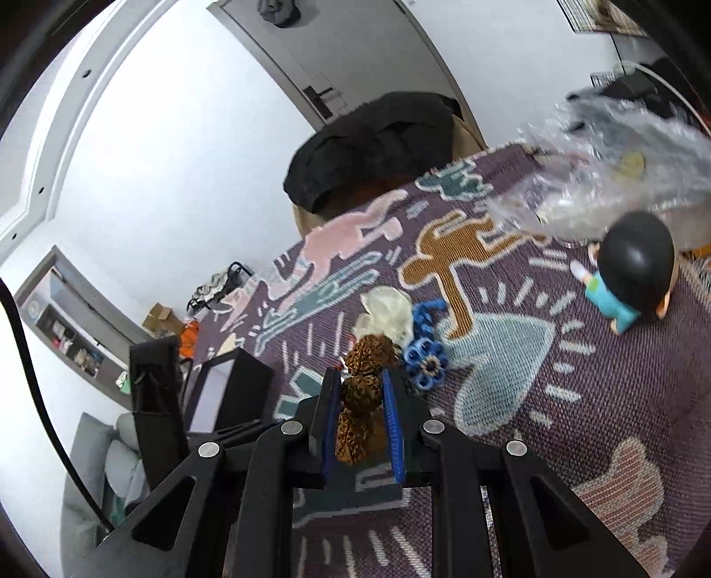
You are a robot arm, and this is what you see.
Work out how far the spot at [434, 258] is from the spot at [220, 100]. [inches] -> 67.1 inches
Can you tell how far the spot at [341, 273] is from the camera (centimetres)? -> 39.9 centimetres
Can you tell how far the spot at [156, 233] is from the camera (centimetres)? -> 165.6 centimetres
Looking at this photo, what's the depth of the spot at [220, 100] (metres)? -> 1.129 metres
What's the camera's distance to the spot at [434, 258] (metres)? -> 0.303 metres
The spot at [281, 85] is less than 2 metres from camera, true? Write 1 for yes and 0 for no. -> 1
